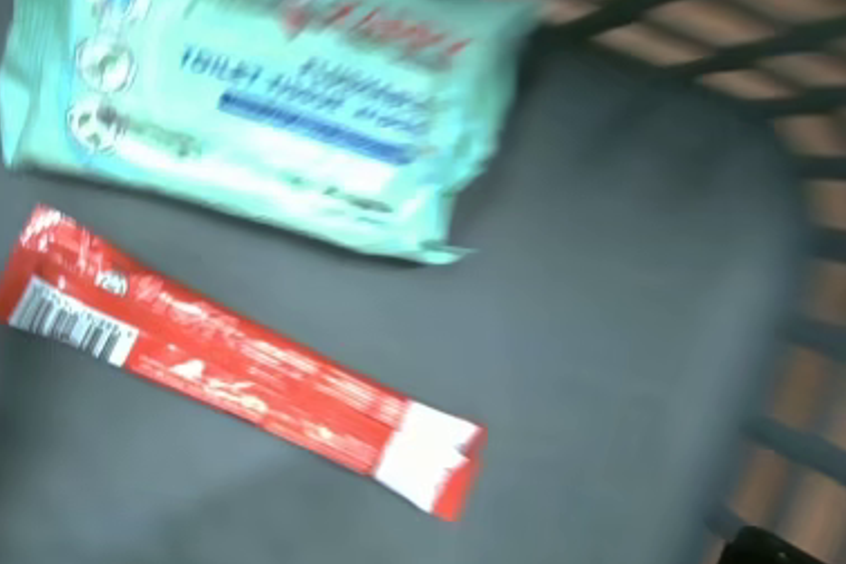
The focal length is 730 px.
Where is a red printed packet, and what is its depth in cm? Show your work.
Pixel: (79, 294)
Endpoints: (9, 257), (475, 465)
Size in pixels = sqrt((475 - 9)^2 + (465 - 257)^2) = 510 px
Actual size: about 15.5 cm
Depth = focal length * actual size / size in pixels = 730 * 15.5 / 510 = 22.2 cm
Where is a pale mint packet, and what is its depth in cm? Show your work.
Pixel: (251, 77)
Endpoints: (14, 14), (498, 132)
Size in pixels = sqrt((498 - 14)^2 + (132 - 14)^2) = 498 px
Actual size: about 12.0 cm
Depth = focal length * actual size / size in pixels = 730 * 12.0 / 498 = 17.6 cm
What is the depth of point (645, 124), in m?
0.223
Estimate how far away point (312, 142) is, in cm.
17.8
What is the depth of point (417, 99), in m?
0.176
